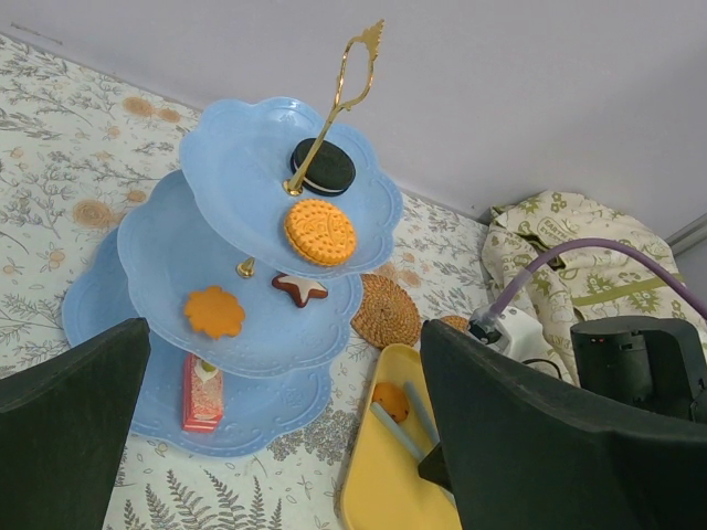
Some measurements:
The pink rectangular pastry at (203, 407) or the round orange biscuit at (318, 226): which is farther from the fingertips of the gripper?
pink rectangular pastry
If we want the gripper farther from the woven brown coaster at (386, 322), do we nudge it right or left?
left
Is the gap between the gripper fingertips and the orange flower-shaped biscuit at (213, 311) larger than 10 cm, measured in a straight line? (yes/no)
yes
If you start at the woven brown coaster at (386, 322) and move toward the round orange biscuit at (318, 226) in the picture, do you go down or up?
up
